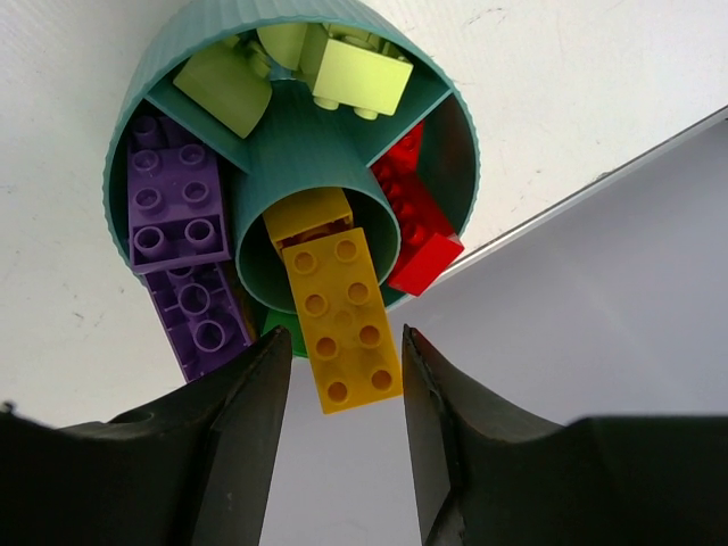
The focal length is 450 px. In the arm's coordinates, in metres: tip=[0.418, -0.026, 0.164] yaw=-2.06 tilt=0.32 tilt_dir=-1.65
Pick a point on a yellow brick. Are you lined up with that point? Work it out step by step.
Yellow brick: pixel (339, 306)
Spot straight below the gripper: (333, 292)
Error right in the image ≈ 0.001 m
Error up in the image ≈ -0.006 m
Image right, in the arm's axes = (cos(yaw), sin(yaw)) = (cos(-2.06), sin(-2.06)) = (-0.470, -0.883)
Image up, in the arm's axes = (-sin(yaw), cos(yaw)) = (0.883, -0.470)
Move = error right · image right + error up · image up = 0.001 · (-0.470, -0.883) + (-0.006) · (0.883, -0.470) = (-0.006, 0.002) m
Goal = tip + move = (0.418, -0.026) + (-0.006, 0.002) = (0.412, -0.024) m
Distance to move = √((-0.006)² + 0.002²) = 0.006 m
Lined up (within 0.02 m)? 0.006 < 0.02, so yes
